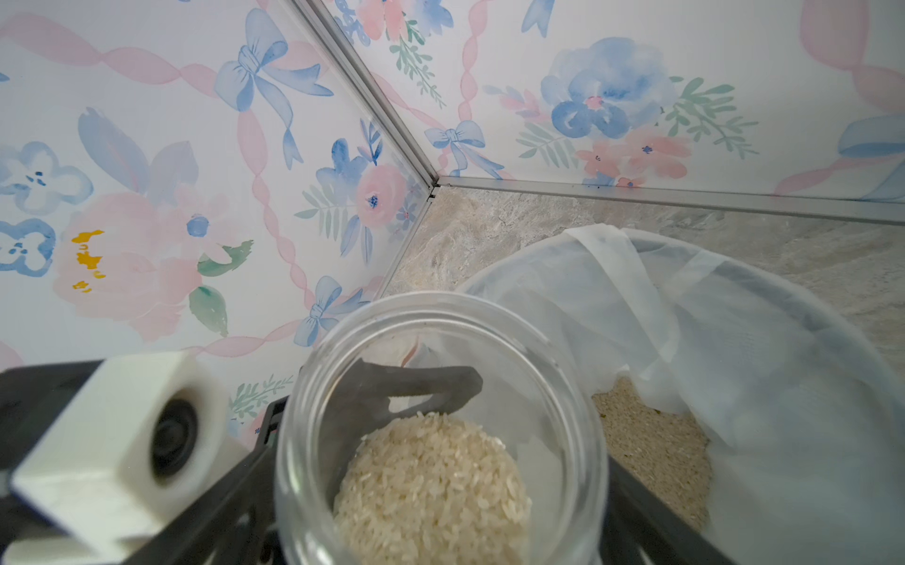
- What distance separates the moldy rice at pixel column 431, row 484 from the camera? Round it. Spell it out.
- Eight centimetres.
